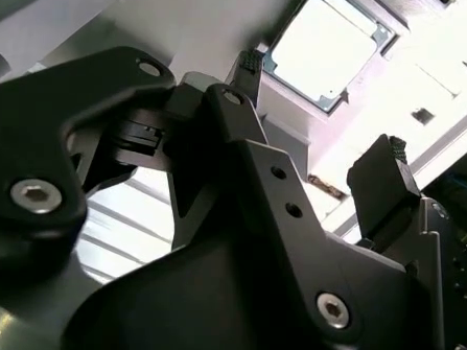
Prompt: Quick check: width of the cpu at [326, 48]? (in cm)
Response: around 4.3 cm

